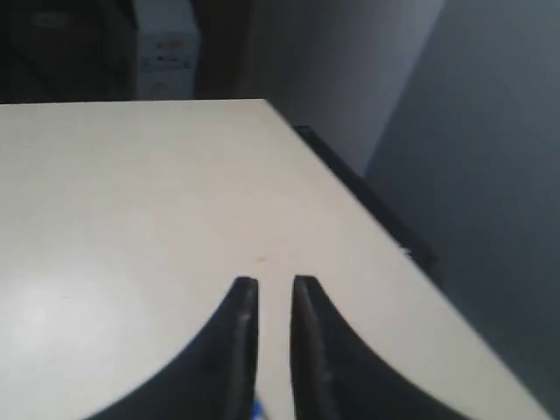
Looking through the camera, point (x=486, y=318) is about 82.9 cm away.
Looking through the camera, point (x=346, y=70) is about 119.5 cm away.
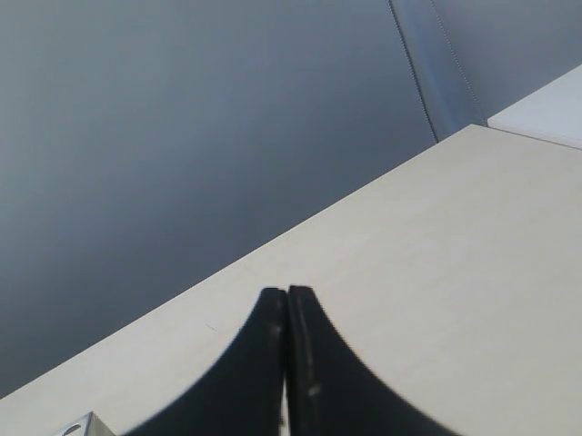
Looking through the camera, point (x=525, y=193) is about 49.1 cm away.
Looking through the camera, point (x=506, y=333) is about 35.2 cm away.
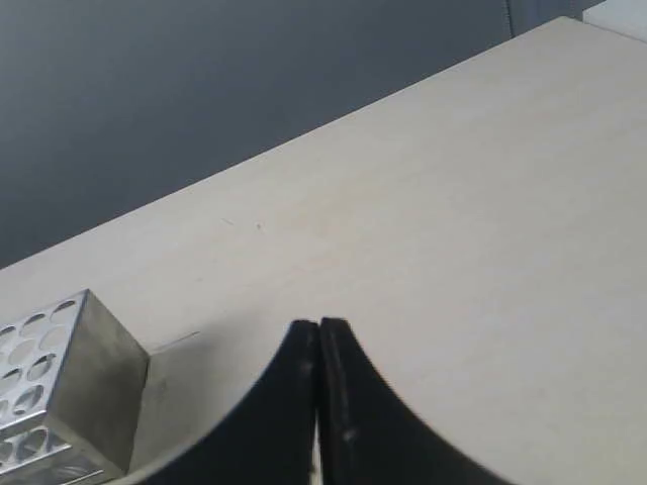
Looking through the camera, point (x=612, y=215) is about 35.4 cm away.
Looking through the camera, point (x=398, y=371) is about 32.1 cm away.
